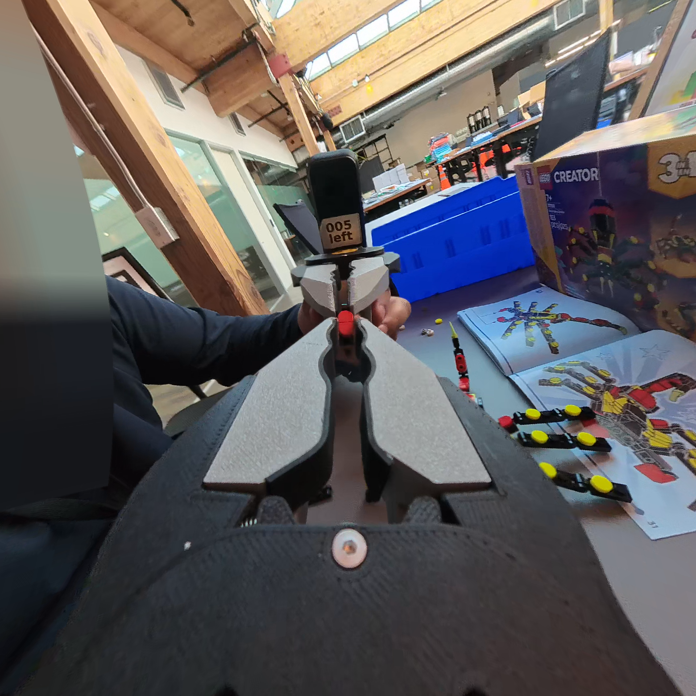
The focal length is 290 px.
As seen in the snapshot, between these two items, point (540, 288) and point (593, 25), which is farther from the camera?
point (593, 25)

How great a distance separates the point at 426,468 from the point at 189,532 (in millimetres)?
50

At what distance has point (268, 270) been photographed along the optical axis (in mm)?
4989

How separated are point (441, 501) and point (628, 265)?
25.3 centimetres

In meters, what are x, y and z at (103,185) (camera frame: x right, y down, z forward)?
(-1.993, -1.325, 2.380)

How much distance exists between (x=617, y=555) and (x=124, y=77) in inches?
57.89

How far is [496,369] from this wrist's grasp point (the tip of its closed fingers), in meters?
0.18

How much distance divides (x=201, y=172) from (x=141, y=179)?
12.794 feet

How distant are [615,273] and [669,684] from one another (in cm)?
26.8

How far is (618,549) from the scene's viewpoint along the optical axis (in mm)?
133

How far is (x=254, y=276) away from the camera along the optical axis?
478.0cm

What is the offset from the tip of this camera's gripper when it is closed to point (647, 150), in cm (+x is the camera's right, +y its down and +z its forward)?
(16.6, -9.5, 0.9)

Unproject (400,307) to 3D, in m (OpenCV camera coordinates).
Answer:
(0.044, -0.033, 0.243)

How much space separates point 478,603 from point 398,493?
28 millimetres

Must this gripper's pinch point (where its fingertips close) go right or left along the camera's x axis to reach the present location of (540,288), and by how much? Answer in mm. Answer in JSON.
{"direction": "right", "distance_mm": 227}

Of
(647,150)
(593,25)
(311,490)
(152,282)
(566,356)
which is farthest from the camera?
(593,25)

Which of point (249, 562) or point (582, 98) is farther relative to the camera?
point (582, 98)

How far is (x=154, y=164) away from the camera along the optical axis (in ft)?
3.02

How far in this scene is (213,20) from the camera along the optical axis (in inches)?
145.23

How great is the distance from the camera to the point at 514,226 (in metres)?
0.38

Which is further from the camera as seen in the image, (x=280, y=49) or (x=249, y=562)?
(x=280, y=49)

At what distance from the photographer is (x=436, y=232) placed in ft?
1.29

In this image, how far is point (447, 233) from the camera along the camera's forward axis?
1.290ft

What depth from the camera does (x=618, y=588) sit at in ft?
0.40

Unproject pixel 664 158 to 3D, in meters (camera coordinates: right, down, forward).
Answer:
(0.169, -0.101, 0.156)

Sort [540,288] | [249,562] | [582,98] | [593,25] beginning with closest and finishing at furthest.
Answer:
[249,562]
[540,288]
[582,98]
[593,25]

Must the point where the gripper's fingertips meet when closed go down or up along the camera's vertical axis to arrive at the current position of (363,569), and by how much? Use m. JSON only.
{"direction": "down", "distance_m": 0.050}
